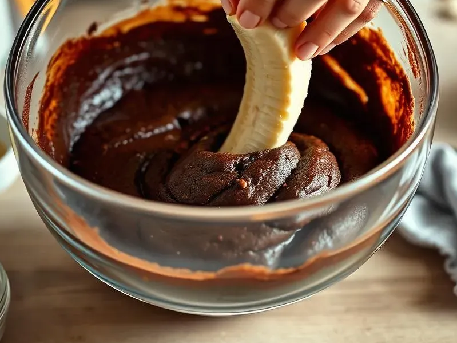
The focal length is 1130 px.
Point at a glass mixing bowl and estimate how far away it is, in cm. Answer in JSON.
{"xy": [122, 213], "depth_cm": 55.7}
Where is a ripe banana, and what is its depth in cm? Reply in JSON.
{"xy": [269, 89], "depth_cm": 64.7}
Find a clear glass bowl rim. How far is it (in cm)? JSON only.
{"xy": [179, 208], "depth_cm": 54.4}
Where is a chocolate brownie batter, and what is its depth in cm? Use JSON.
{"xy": [192, 106], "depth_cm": 74.0}
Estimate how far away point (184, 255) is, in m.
0.57
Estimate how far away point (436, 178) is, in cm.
72.7
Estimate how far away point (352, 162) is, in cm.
67.0
